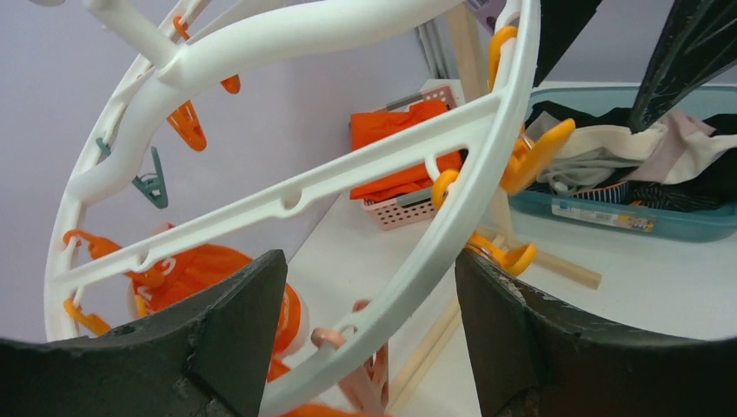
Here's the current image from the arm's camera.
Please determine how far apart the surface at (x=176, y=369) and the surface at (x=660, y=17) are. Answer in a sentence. In the real scene, the surface at (x=176, y=369) and the surface at (x=660, y=17) are separated by 34.6 inches, point to point.
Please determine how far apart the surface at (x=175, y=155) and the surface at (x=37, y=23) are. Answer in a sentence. In the real scene, the surface at (x=175, y=155) and the surface at (x=37, y=23) are separated by 8.0 inches, point to point.
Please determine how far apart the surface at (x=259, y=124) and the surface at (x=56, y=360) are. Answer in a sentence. In the real scene, the surface at (x=259, y=124) and the surface at (x=56, y=360) are separated by 25.0 inches, point to point.
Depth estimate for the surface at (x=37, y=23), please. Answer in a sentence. In this image, the depth of the surface at (x=37, y=23) is roughly 16.2 inches.
